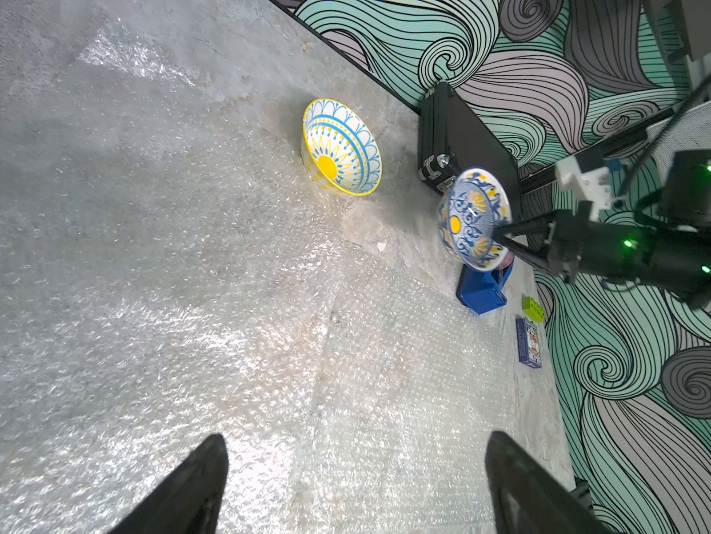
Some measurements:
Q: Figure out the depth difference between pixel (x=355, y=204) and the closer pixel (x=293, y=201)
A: 6.5 centimetres
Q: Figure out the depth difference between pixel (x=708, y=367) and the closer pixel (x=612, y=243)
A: 26.3 centimetres
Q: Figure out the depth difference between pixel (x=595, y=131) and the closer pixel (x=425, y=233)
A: 23.2 centimetres
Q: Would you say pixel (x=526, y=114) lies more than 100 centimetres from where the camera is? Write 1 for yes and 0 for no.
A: 0
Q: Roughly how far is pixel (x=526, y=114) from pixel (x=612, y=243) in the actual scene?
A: 51.6 centimetres
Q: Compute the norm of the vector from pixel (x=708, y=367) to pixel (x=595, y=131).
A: 54.1 centimetres
